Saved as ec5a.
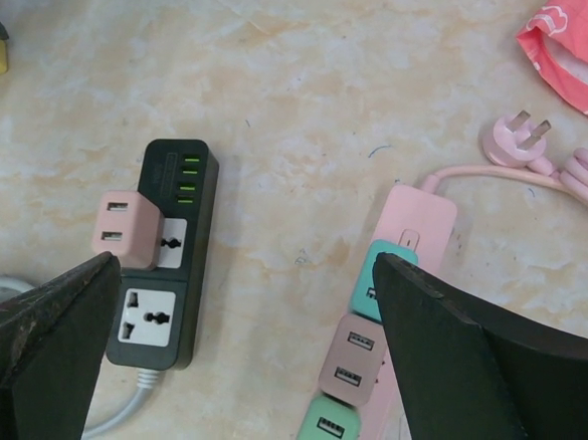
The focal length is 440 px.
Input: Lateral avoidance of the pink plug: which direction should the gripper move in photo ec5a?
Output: left
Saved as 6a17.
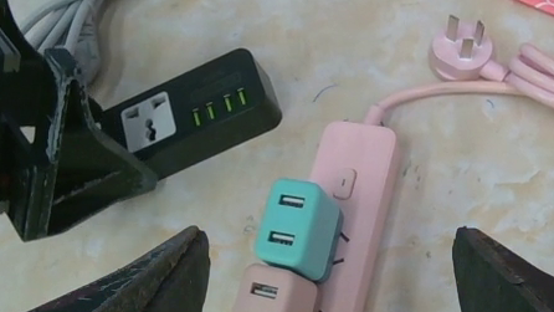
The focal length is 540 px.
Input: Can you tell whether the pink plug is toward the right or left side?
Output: right
